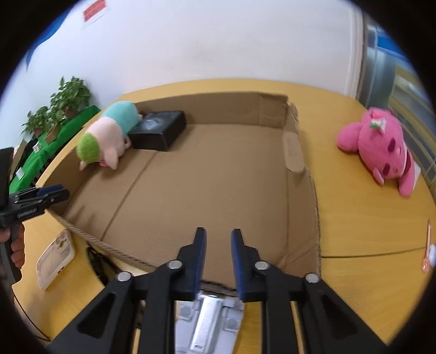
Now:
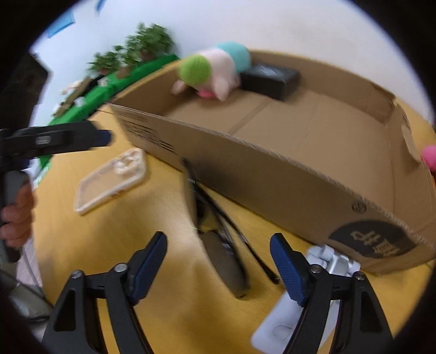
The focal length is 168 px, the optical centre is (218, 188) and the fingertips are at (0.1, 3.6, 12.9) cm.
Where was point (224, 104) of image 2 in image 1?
[119, 170]
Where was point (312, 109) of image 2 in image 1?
[195, 148]
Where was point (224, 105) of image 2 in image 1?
[119, 171]
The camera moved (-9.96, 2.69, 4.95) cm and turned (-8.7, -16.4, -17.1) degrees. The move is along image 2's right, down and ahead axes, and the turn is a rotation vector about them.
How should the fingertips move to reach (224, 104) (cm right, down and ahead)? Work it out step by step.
Same point in image 1: (119, 170)
Lens distortion: too large to triangulate
Depth by eye ≈ 28.2 cm
Right of the camera ≈ 1.2 cm
Down from the camera ≈ -15.6 cm
From the fingertips = (right, down, depth) - fingertips = (1.2, -15.6, 28.2) - (0.1, 3.6, 12.9) = (1.1, -19.2, 15.3) cm
If I closed now, would that point be between the fingertips? no
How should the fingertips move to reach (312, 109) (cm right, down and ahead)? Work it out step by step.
Same point in image 1: (195, 148)
Lens distortion: too large to triangulate
Depth by eye ≈ 23.4 cm
Right of the camera ≈ 16.5 cm
Down from the camera ≈ -13.7 cm
From the fingertips = (right, down, depth) - fingertips = (16.5, -13.7, 23.4) - (0.1, 3.6, 12.9) = (16.4, -17.3, 10.5) cm
If I closed now, would that point be between the fingertips? no
